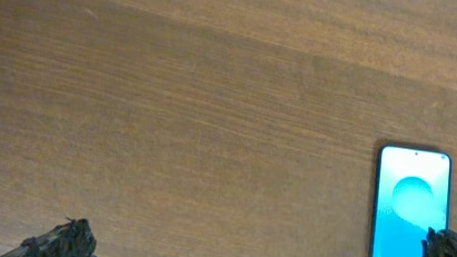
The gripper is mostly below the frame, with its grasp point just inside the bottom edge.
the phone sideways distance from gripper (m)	right by 0.15
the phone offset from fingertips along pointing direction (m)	0.22
